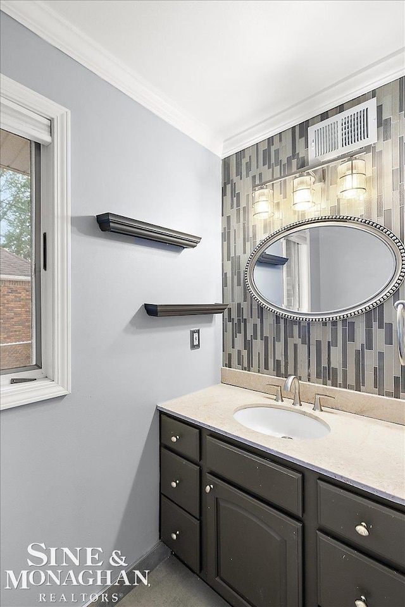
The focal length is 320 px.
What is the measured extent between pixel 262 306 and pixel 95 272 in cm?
99

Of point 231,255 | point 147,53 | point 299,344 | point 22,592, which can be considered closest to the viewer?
point 22,592

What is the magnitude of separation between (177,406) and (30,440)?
0.71 m

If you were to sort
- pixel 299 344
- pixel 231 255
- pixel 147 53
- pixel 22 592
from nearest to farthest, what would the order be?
pixel 22 592, pixel 147 53, pixel 299 344, pixel 231 255

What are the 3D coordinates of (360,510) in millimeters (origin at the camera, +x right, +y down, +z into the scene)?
(497, 653, 1000)

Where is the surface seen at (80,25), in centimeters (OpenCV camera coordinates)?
(-49, -113, 129)

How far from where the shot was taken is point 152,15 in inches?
48.7

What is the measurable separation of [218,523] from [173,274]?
124cm

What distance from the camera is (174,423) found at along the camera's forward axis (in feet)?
5.33

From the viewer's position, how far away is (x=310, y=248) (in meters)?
1.75

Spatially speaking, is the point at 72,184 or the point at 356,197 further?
the point at 356,197

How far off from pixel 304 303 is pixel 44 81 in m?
1.56

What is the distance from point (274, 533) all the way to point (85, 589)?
872mm

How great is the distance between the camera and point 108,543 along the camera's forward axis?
4.82 feet

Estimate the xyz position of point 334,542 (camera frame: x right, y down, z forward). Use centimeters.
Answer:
(44, 80, 106)

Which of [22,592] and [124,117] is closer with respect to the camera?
[22,592]

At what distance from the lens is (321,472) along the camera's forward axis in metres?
1.08

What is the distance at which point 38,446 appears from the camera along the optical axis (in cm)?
123

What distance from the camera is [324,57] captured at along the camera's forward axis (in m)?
1.44

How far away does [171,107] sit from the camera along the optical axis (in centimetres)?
177

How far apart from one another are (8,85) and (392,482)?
6.09ft

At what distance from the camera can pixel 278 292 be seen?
187 cm
